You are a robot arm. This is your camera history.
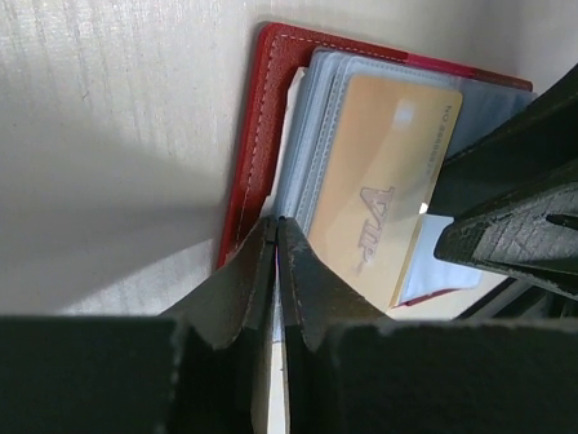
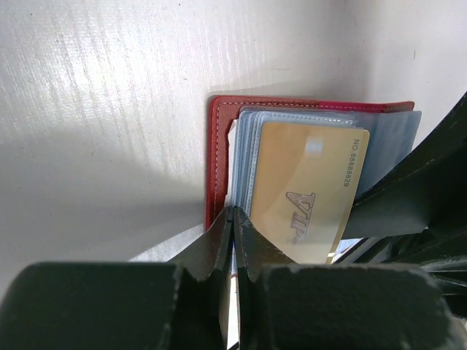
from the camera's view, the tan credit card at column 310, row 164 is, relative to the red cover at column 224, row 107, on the right.
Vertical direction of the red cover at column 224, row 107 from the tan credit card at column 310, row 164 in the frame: up
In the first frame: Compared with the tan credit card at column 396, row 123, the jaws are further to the left in the image.
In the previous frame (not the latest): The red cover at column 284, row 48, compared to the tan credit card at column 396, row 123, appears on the left side in the image.
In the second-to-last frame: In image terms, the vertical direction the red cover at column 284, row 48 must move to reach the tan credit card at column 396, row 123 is down.
